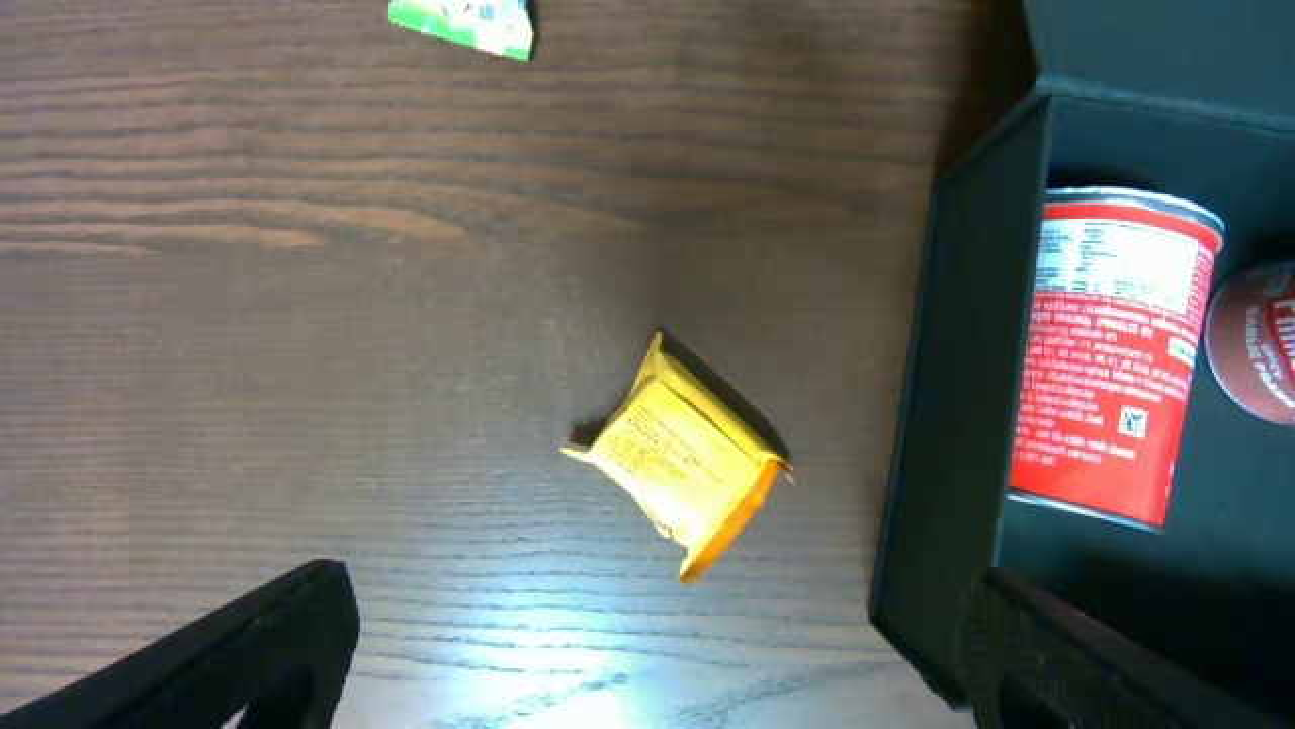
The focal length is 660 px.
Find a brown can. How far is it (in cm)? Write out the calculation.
Pixel: (1251, 310)
Edges: (1250, 272), (1250, 412)
Size in the image = 412 - 272 = 140 px
Actual size ≈ 5.3 cm
Distance from the camera = focal length · actual size / size in the image = 660 · 5.3 / 140 = 25.0 cm
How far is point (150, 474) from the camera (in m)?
0.272
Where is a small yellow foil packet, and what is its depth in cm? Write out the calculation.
Pixel: (676, 448)
Edges: (621, 407), (741, 528)
Size in the image = √((741 - 621)² + (528 - 407)²) = 170 px
Actual size ≈ 6.2 cm
Distance from the camera = focal length · actual size / size in the image = 660 · 6.2 / 170 = 24.1 cm
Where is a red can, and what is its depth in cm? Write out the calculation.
Pixel: (1130, 241)
Edges: (1074, 508), (1140, 191)
Size in the image = √((1140 - 1074)² + (508 - 191)²) = 324 px
Actual size ≈ 10.0 cm
Distance from the camera = focal length · actual size / size in the image = 660 · 10.0 / 324 = 20.4 cm
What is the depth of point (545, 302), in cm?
27.4
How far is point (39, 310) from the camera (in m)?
0.279
